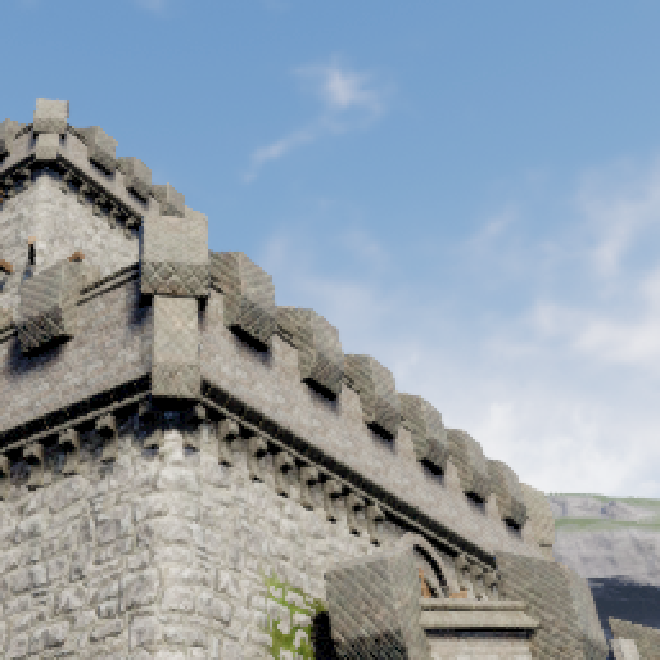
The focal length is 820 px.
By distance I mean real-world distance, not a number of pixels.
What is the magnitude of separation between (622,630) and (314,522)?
9.01m

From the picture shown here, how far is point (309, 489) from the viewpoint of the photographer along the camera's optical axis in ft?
62.0

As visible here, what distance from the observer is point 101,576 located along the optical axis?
14760mm

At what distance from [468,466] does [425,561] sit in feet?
13.8

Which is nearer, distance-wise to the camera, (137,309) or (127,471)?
(127,471)

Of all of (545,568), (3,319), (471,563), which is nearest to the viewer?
(545,568)

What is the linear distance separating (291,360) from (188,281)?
13.9 feet

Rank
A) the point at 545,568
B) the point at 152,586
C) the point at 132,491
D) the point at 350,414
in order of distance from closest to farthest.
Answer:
1. the point at 152,586
2. the point at 132,491
3. the point at 545,568
4. the point at 350,414

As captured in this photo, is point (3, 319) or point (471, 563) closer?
point (3, 319)

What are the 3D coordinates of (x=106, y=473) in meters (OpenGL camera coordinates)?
(-4.28, -2.70, -15.65)

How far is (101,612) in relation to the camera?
14464mm

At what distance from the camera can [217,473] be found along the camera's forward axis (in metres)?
16.0

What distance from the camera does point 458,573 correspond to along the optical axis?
25.0 m

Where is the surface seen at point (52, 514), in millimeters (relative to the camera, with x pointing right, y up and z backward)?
(-5402, -3548, -15936)

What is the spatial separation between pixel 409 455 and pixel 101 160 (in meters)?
18.7

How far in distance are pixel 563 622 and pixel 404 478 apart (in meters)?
6.66

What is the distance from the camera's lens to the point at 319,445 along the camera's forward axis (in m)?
19.5

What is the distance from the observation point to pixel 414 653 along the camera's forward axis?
15.9 m

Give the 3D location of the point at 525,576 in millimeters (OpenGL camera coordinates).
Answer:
(3437, -4497, -17674)

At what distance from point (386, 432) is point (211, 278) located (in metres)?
7.20

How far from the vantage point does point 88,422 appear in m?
16.0

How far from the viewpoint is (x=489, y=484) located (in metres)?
27.9
